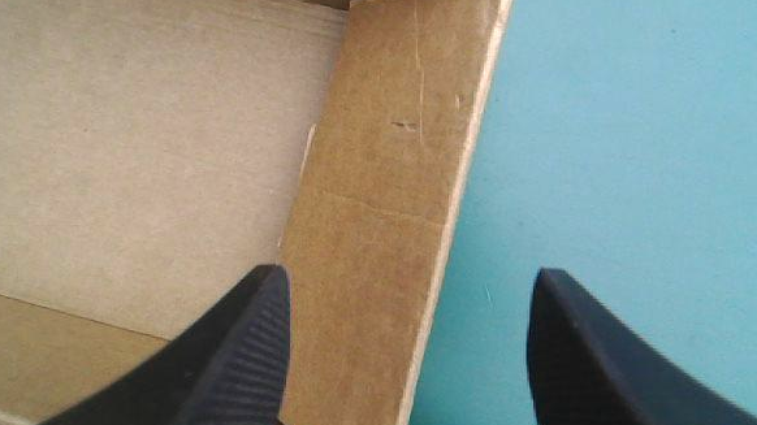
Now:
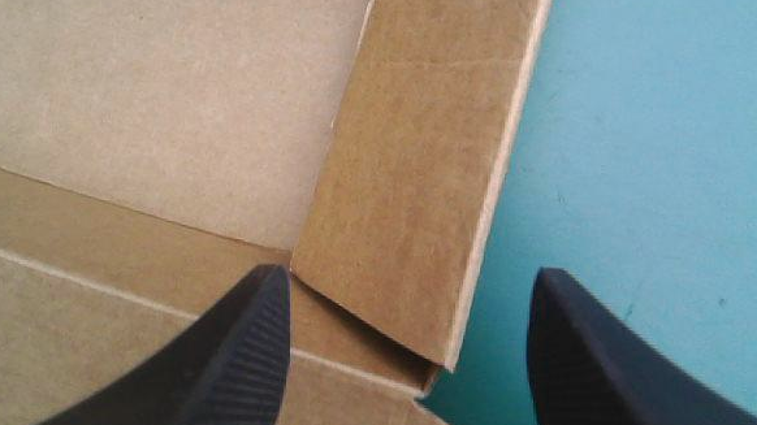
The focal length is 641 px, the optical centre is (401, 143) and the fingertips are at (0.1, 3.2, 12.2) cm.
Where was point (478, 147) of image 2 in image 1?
[408, 299]
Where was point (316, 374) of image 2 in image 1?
out of view
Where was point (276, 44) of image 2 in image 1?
[220, 156]
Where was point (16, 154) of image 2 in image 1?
out of view
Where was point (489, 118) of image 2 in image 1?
[417, 275]
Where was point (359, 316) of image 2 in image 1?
out of view
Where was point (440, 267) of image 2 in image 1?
[376, 408]
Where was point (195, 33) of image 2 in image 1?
[140, 145]
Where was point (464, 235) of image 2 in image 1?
[397, 382]
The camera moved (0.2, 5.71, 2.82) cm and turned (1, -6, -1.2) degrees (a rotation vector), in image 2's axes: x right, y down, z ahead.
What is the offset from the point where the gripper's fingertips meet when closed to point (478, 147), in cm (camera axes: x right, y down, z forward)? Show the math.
Same point in image 1: (408, 299)
Lens distortion: small
With the camera's turn undone = (408, 299) rotated by (-1, 6, 1.2) degrees = (472, 313)
Shift in y = 313 - 147 = 166 px
Pixels from centre = 313 - 143 = 170 px
Depth = (focal length · move down - pixels from centre · move ahead) / shift = (641 · 5.71 - 170 · 2.82) / 166 = (3660.11 - 479.4) / 166 = 3180.71 / 166 = 19.2 cm
Right of the camera = (x - centre x) · depth / focal length = (478 - 401) · 19.2 / 641 = 2.3 cm
Down from the camera = (y - centre y) · depth / focal length = (147 - 143) · 19.2 / 641 = 0.1 cm
Offset = (right, down, depth) - fingertips = (2.3, 0.1, 19.2) - (0.1, 3.2, 12.2) = (2.2, -3.1, 7.0) cm
If I closed now, would that point be between the fingertips? no
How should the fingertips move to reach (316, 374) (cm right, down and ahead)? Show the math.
Same point in image 1: out of view, so can't triangulate
Estimated depth ≈ 17.2 cm
Right of the camera = (x - centre x) · depth / focal length = (316 - 401) · 17.2 / 641 = -2.3 cm
Down from the camera = (y - centre y) · depth / focal length = (374 - 143) · 17.2 / 641 = 6.2 cm
Offset = (right, down, depth) - fingertips = (-2.3, 6.2, 17.2) - (0.1, 3.2, 12.2) = (-2.4, 3.0, 5.0) cm
If I closed now, would that point be between the fingertips? no
